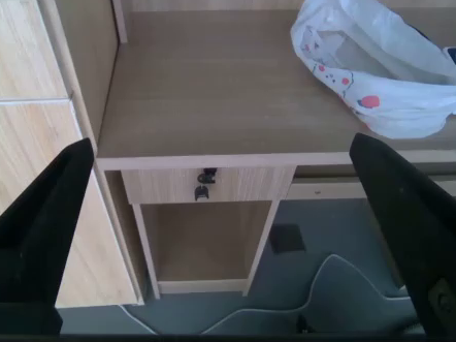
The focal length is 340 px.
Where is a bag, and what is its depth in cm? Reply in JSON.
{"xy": [400, 84], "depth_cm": 49.5}
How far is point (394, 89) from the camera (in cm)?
50.1
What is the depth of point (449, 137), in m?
0.550
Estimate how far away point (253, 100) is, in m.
0.601
